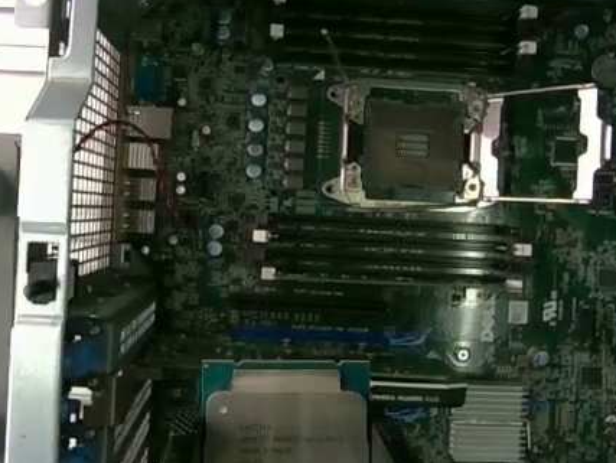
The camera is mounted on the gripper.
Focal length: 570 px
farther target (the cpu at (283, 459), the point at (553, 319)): point at (553, 319)
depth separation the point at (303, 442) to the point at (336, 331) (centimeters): 19.0
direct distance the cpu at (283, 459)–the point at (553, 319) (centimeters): 25.2
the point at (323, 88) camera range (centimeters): 33.1
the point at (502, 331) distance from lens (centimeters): 34.7
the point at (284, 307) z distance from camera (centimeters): 33.3
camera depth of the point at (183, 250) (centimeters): 32.8
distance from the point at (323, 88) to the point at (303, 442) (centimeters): 22.9
